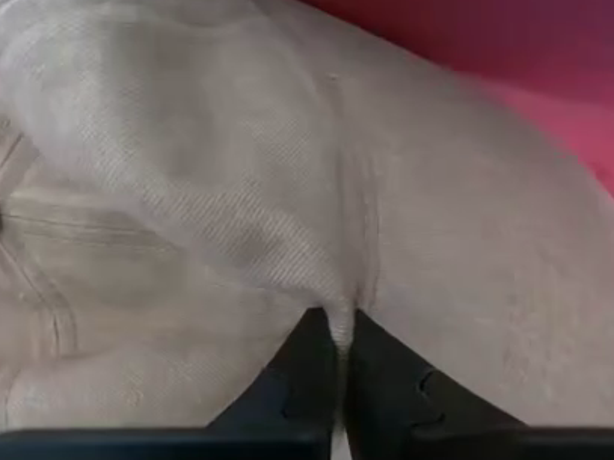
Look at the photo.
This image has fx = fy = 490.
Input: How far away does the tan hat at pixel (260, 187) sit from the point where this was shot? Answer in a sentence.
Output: That's 10.7 centimeters.
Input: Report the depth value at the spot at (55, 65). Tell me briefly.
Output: Around 10.4 centimeters.
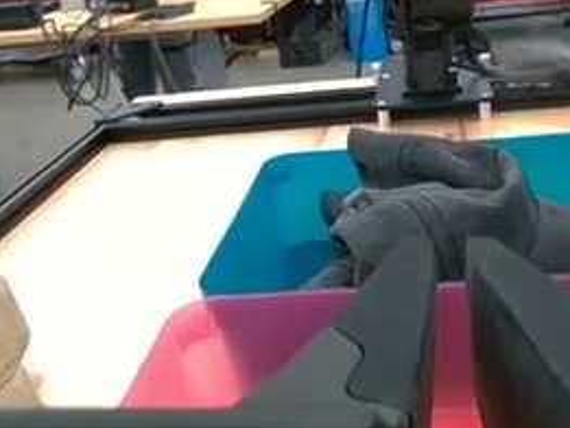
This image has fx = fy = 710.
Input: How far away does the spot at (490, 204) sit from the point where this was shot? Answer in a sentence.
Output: That's 36.6 centimeters.
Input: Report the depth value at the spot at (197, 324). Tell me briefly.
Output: Around 35.8 centimeters.
